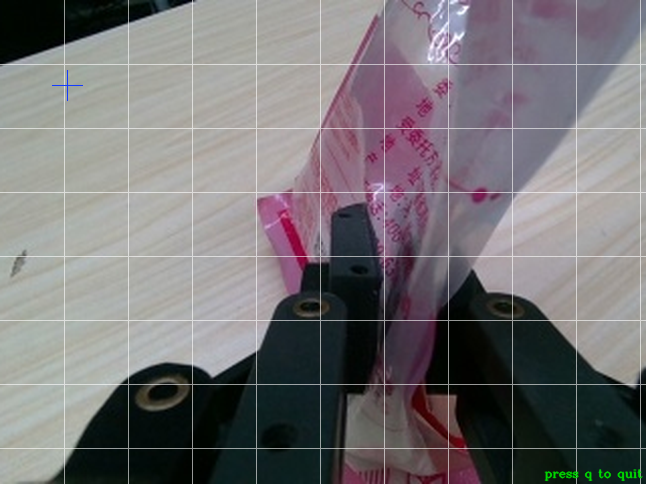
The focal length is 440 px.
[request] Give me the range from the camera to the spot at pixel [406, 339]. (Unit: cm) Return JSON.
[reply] {"answer_cm": 8.0}
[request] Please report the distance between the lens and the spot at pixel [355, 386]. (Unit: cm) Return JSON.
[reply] {"answer_cm": 8.5}
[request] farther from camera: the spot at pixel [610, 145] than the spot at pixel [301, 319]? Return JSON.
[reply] {"answer": true}
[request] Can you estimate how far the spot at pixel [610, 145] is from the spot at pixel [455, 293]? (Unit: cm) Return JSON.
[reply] {"answer_cm": 20.7}
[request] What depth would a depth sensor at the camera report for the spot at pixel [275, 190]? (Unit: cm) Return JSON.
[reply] {"answer_cm": 24.0}
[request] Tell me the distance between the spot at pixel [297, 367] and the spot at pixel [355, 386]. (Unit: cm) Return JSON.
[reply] {"answer_cm": 2.8}
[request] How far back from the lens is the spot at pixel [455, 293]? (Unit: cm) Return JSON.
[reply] {"answer_cm": 8.2}
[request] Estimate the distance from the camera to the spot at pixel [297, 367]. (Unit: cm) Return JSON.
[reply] {"answer_cm": 6.1}
